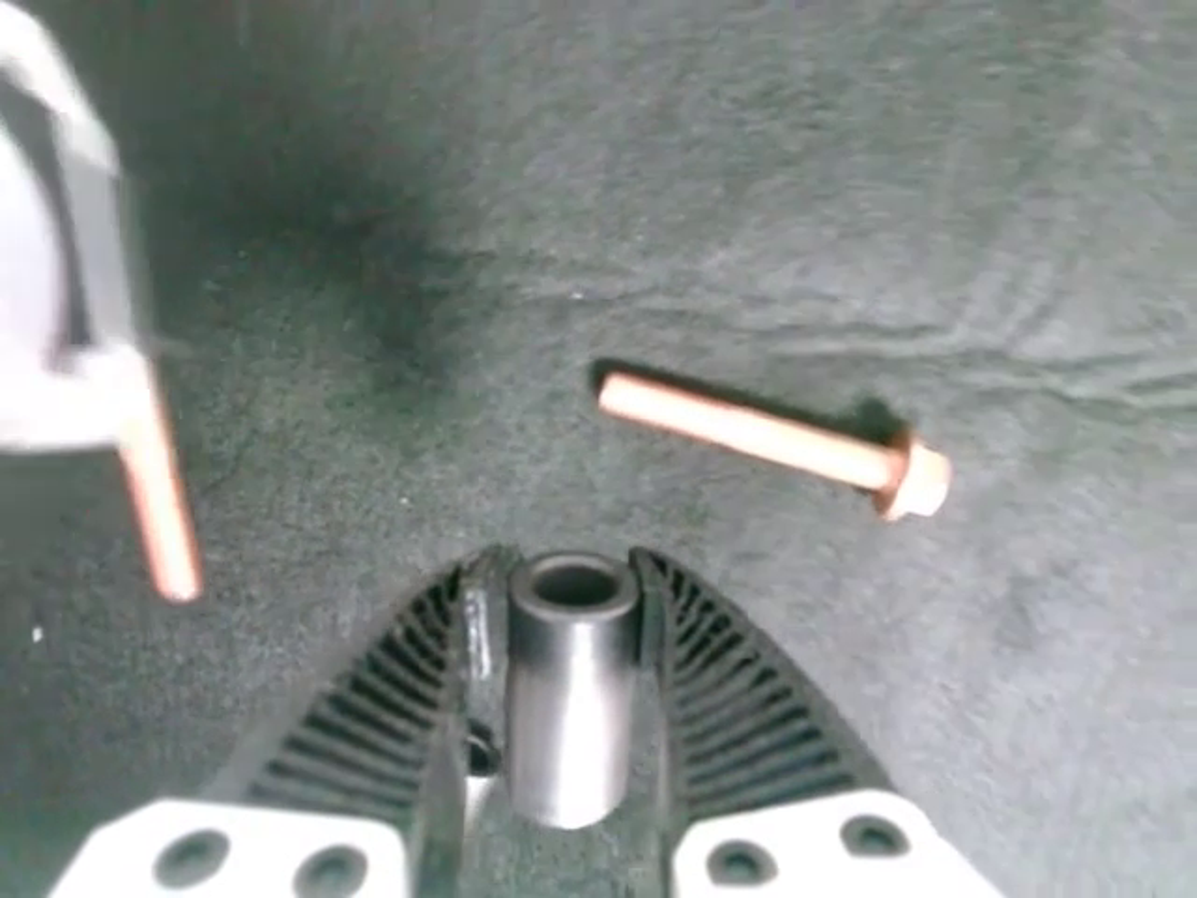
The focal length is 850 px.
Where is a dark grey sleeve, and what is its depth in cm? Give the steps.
Position in the image: (567, 681)
Edge pixels: (567, 829), (575, 553)
Span in pixels = √((575 - 567)² + (829 - 553)²) = 276 px
Actual span ≈ 4.2 cm
Depth = focal length × actual span / span in pixels = 850 × 4.2 / 276 = 12.9 cm
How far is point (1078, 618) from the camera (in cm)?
21.1
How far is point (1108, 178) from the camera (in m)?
0.188
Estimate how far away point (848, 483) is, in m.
0.199
